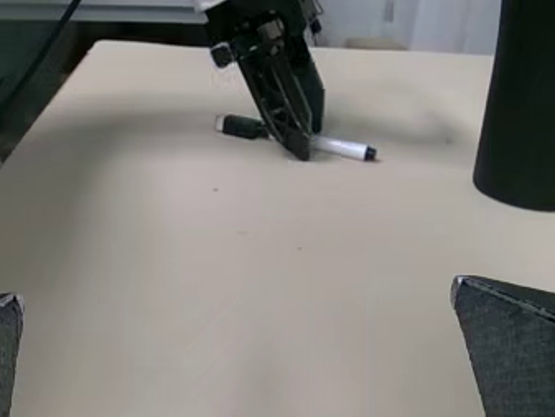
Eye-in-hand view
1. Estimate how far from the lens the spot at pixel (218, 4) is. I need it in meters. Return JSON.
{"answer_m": 0.382}
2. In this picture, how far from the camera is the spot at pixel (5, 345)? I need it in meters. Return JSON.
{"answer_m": 0.086}
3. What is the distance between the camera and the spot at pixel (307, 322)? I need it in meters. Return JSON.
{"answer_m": 0.251}
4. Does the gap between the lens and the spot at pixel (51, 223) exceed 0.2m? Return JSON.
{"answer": true}
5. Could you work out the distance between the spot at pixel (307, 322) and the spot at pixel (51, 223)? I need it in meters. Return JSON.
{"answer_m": 0.139}
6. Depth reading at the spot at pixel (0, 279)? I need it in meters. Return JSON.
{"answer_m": 0.258}
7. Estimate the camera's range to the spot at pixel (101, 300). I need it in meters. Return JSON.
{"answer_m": 0.250}
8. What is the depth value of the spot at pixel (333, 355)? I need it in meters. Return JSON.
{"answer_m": 0.233}
